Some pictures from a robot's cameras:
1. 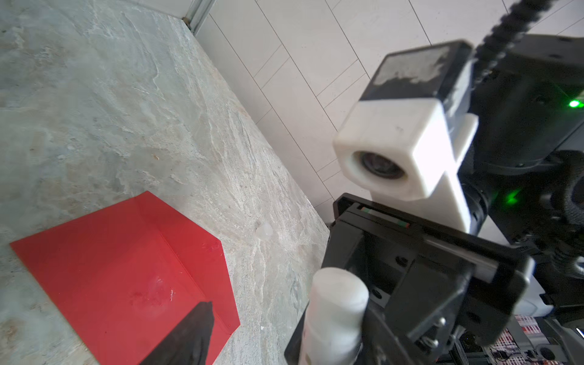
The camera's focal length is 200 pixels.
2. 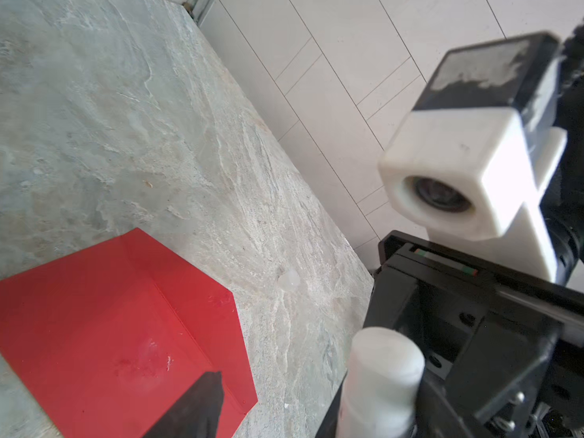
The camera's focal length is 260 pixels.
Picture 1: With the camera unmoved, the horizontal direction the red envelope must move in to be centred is right.
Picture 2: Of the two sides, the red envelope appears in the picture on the left.
